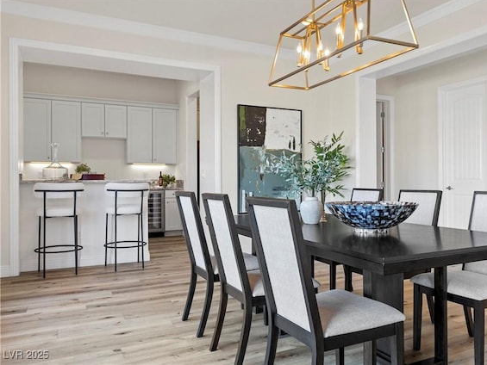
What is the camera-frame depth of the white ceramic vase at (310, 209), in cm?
274.6
